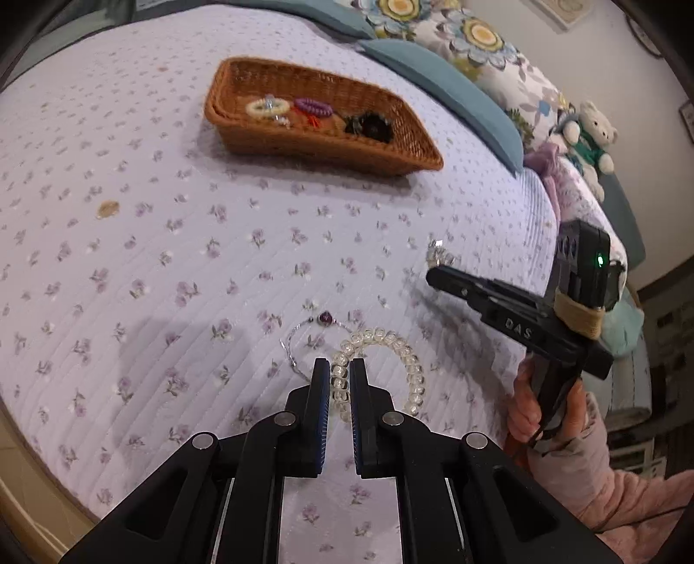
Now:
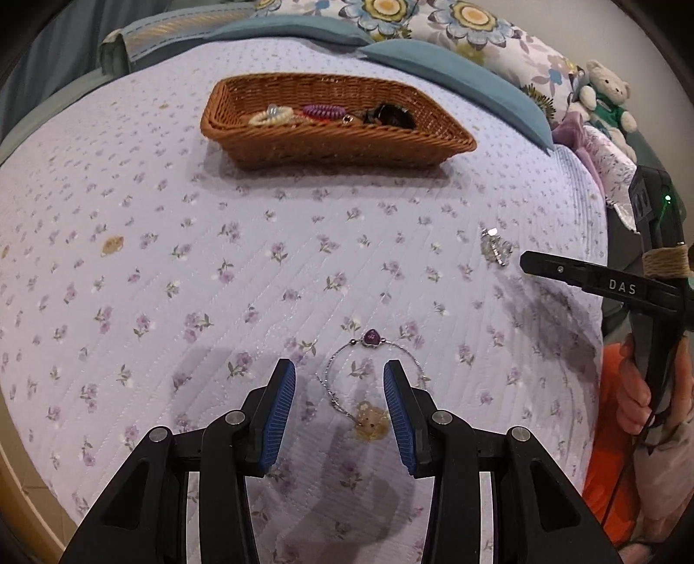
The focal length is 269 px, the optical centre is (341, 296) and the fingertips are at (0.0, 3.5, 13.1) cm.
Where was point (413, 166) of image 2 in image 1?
[381, 174]
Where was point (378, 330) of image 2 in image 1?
[331, 313]
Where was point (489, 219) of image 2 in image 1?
[438, 231]
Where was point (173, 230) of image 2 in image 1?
[167, 203]
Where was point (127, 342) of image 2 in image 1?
[123, 302]
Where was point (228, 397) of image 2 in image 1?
[210, 354]
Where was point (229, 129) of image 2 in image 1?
[231, 119]
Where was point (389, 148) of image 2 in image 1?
[364, 156]
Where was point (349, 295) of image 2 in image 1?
[311, 282]
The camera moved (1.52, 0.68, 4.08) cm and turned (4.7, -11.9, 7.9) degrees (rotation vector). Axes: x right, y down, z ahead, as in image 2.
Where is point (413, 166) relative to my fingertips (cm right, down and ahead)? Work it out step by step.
Same point in image 1: (381, 174)
Lens distortion: too large to triangulate
Estimated depth ≈ 27.8 cm
Right of the camera ≈ 8.4 cm
Down from the camera ≈ -15.1 cm
From the fingertips = (right, down, depth) - fingertips = (8.4, -15.1, 27.8) - (0.0, 3.5, 13.1) = (8.4, -18.6, 14.7) cm
Between the fingers? no
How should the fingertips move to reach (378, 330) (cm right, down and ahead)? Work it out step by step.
Same point in image 1: (331, 313)
Lens distortion: small
Corrected for the turn = (331, 313) rotated by (-4.7, 11.9, -7.9) degrees = (391, 333)
Shift in x = 391 - 378 = 13 px
Pixels from centre = 391 - 341 = 50 px
Depth = (focal length * move right - pixels from centre * move ahead) / shift = (269 * 1.52 - 50 * 4.08) / 13 = (408.88 - 204) / 13 = 204.88 / 13 = 15.8 cm
Right of the camera = (x - centre x) * depth / focal length = (378 - 341) * 15.8 / 269 = 2.2 cm
Down from the camera = (y - centre y) * depth / focal length = (330 - 296) * 15.8 / 269 = 2.0 cm
From the fingertips = (right, down, depth) - fingertips = (2.2, 2.0, 15.8) - (0.0, 3.5, 13.1) = (2.2, -1.5, 2.7) cm
Between the fingers? no
